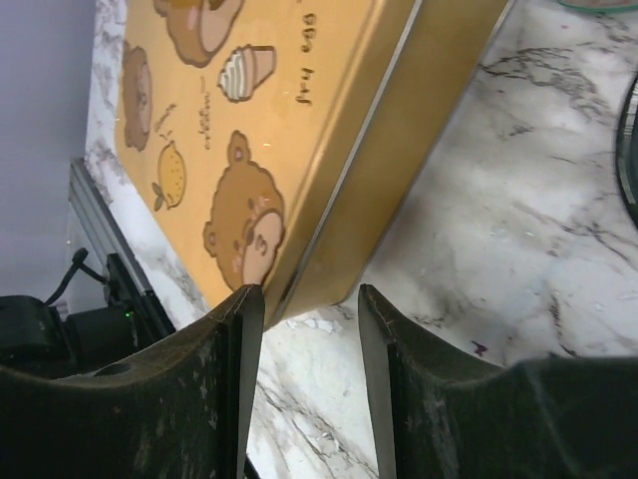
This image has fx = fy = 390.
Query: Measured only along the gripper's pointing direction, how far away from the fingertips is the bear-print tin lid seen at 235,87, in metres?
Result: 0.060
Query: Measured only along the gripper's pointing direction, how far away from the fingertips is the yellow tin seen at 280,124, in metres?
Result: 0.034
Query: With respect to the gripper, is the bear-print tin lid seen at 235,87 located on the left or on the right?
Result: left
